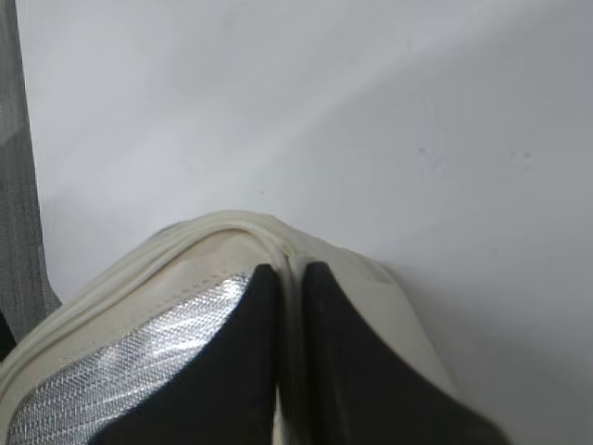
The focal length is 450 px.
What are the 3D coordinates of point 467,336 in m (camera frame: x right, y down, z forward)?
(0.089, 0.069, 0.242)

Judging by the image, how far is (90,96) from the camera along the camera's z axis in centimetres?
42.2

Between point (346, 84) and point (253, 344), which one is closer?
point (253, 344)

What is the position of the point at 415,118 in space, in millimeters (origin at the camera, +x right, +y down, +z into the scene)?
(71, -53, 277)

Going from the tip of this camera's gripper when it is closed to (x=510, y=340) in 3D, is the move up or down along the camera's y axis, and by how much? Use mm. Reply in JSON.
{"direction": "down", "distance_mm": 43}

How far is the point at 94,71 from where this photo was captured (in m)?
0.426

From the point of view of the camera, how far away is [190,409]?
0.062 metres

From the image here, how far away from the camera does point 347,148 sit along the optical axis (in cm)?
29.4

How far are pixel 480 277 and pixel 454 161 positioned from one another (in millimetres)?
66

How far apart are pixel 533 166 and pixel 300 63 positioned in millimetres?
167

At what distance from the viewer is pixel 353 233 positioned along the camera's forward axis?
27.9 cm

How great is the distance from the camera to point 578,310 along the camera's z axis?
22.2cm

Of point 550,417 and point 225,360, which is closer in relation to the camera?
point 225,360

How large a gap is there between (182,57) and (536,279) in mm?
304

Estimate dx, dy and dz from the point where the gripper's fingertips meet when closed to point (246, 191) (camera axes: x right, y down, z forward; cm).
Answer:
(-3.6, -3.5, 20.0)

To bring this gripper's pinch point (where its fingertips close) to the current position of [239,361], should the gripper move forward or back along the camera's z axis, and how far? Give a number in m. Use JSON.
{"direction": "back", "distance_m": 0.046}

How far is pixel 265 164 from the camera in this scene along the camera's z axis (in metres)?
0.320

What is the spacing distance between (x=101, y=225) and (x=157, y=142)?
3.38 inches

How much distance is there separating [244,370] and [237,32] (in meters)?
0.326

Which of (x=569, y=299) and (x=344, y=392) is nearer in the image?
(x=344, y=392)

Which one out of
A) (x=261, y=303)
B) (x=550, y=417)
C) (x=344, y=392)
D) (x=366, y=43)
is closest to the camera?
(x=344, y=392)

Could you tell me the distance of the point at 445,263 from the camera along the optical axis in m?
0.254

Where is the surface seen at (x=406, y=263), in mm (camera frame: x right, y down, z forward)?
(62, 34, 263)

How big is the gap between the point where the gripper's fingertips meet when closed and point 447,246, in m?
0.159

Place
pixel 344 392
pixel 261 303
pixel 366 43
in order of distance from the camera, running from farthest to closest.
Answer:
pixel 366 43, pixel 261 303, pixel 344 392

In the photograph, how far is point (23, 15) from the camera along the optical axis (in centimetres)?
50.7

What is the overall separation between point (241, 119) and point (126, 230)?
13.1 centimetres
